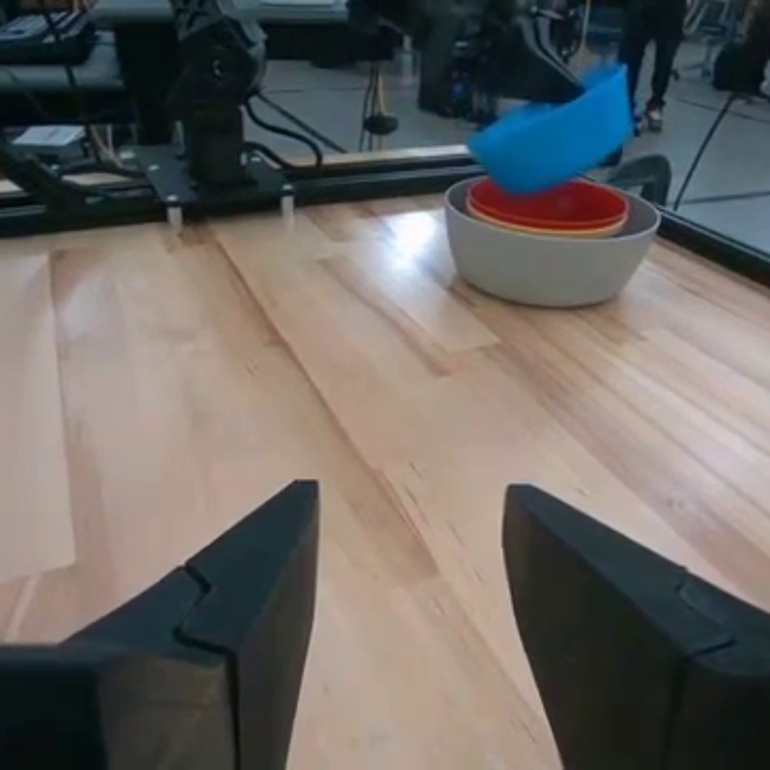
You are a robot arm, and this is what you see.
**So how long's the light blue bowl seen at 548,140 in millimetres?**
104 mm

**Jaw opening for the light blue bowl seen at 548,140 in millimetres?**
52 mm

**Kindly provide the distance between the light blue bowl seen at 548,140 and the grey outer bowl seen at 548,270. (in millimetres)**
89 mm

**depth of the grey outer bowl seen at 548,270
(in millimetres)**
484 mm

